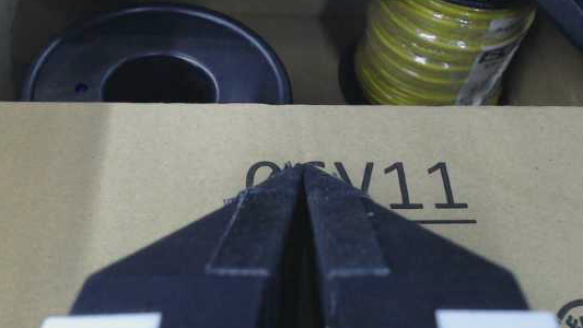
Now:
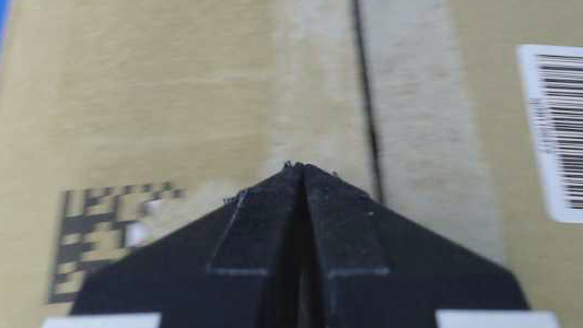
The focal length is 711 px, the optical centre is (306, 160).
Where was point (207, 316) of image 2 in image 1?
on the gripper
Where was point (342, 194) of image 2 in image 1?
on the gripper
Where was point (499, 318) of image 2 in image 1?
on the gripper
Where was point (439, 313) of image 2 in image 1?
on the gripper
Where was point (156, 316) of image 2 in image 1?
on the gripper
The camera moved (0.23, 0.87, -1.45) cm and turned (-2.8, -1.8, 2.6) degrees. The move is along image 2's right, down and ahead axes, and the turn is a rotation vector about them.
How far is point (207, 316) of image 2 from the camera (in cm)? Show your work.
In image 1: it moves with the camera, so can't triangulate
Depth ≈ 8.5 cm
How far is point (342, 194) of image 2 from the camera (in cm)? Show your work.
In image 1: it moves with the camera, so can't triangulate
Depth ≈ 12.8 cm
